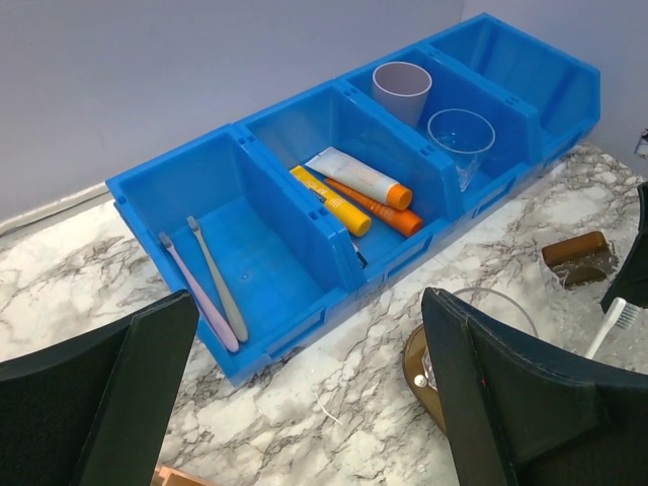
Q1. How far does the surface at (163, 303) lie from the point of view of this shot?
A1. 12.3 centimeters

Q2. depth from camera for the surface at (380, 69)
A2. 53.2 centimeters

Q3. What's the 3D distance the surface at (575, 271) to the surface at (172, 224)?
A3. 46.1 centimeters

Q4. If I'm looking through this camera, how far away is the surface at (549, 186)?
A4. 56.4 centimeters

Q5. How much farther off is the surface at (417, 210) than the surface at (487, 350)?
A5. 40.2 centimeters

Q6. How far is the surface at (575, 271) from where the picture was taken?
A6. 40.8 centimeters

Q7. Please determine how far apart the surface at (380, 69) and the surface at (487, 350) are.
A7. 51.5 centimeters

